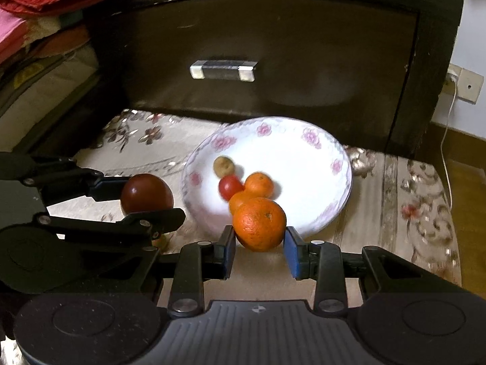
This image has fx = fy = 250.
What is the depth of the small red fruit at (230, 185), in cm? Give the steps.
Physical size ≈ 2.4 cm
Edges: (220, 194), (238, 179)
Size in pixels = √((238 − 220)² + (194 − 179)²) = 23 px
Distance = focal length × physical size / size in pixels = 250 × 2.4 / 23 = 26.1 cm
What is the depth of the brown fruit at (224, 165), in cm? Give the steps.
Physical size ≈ 2.5 cm
Edges: (213, 169), (234, 163)
Size in pixels = √((234 − 213)² + (169 − 163)²) = 22 px
Distance = focal length × physical size / size in pixels = 250 × 2.5 / 22 = 28.4 cm
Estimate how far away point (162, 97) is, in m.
0.382
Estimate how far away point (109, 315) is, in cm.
4.5
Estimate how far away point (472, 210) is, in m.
0.523
